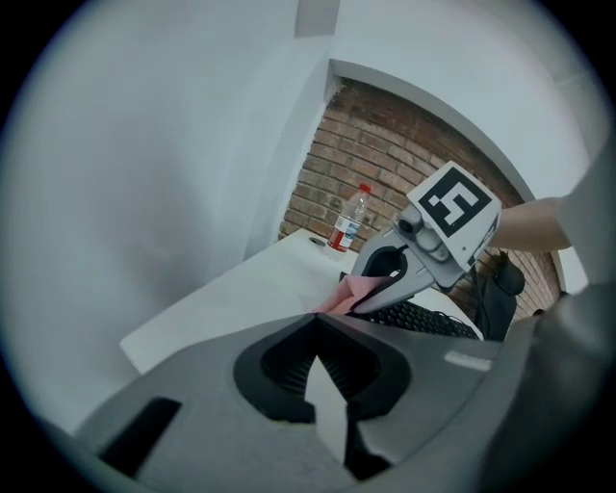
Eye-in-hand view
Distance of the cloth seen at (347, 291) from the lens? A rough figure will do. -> ~6 in
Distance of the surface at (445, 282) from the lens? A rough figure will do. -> ~4 in
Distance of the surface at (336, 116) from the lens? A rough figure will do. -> ~19 in
